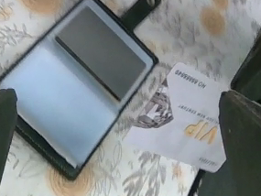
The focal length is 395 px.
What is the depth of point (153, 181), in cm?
36.7
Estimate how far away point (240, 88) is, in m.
0.226
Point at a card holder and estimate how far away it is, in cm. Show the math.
Pixel: (53, 96)
Edge pixels: (52, 27), (128, 102)
Span in pixels = √((128 - 52)² + (102 - 27)²) = 107 px
Actual span ≈ 10.0 cm
Depth = focal length × actual span / span in pixels = 395 × 10.0 / 107 = 36.9 cm
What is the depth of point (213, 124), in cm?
22.7
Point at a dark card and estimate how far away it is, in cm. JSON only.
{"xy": [102, 49], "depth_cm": 37.8}
